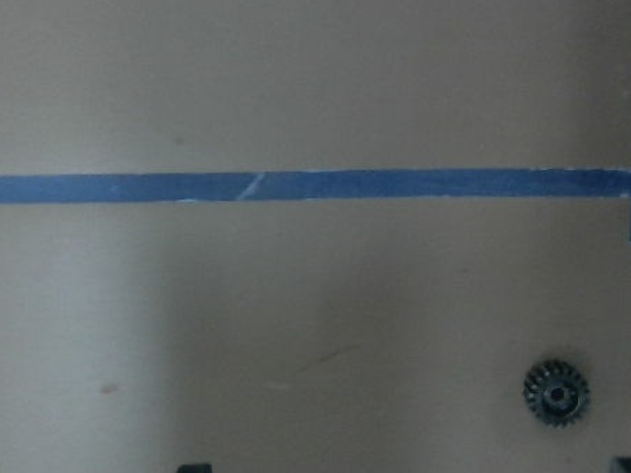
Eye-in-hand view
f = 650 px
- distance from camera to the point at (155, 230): 23.4 centimetres
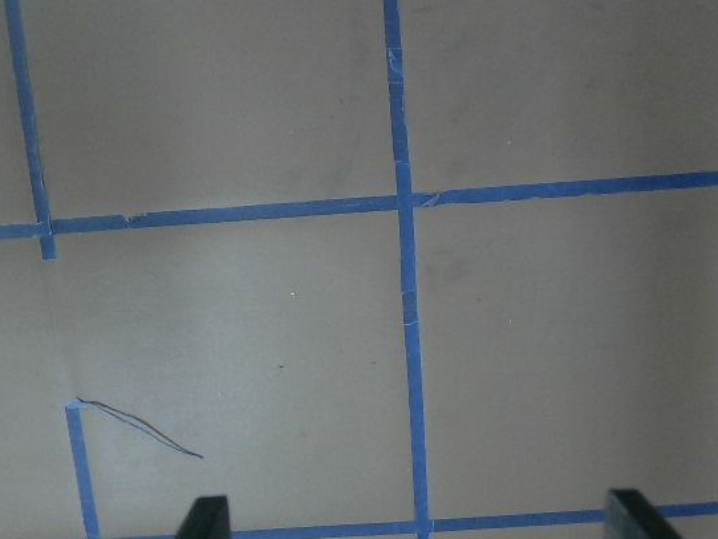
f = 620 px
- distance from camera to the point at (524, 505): 44.9 centimetres
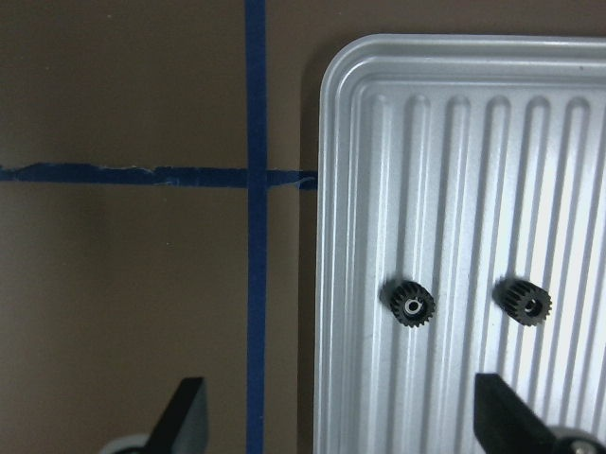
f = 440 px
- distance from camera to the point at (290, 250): 23.3 centimetres
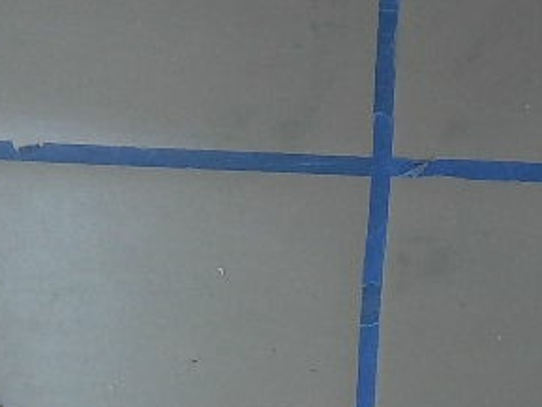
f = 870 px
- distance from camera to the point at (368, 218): 45.2 centimetres
